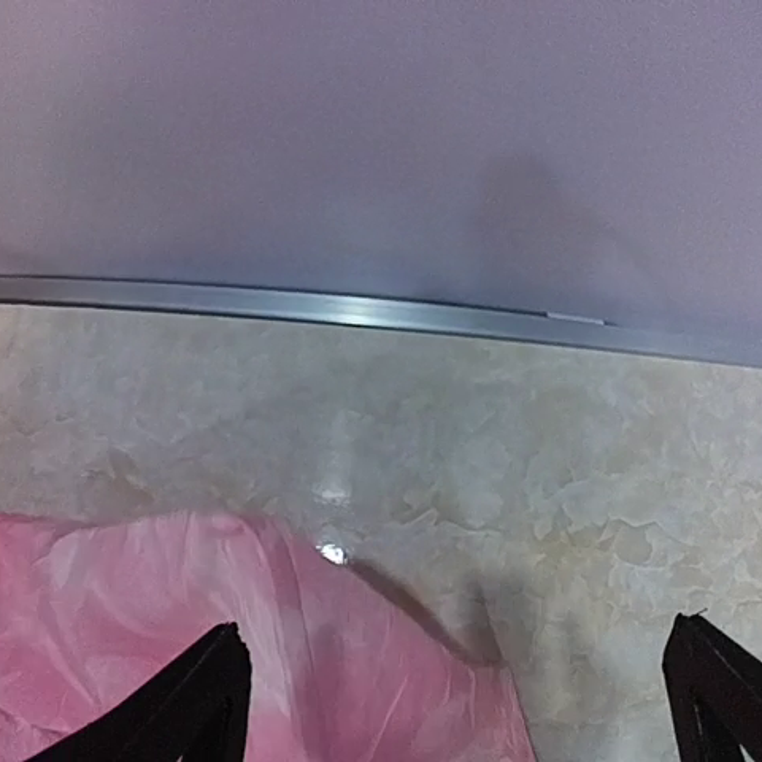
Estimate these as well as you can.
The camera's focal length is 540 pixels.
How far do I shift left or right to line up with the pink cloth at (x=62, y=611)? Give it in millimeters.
left: 233 millimeters

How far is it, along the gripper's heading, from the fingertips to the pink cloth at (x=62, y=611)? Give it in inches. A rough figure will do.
4 inches

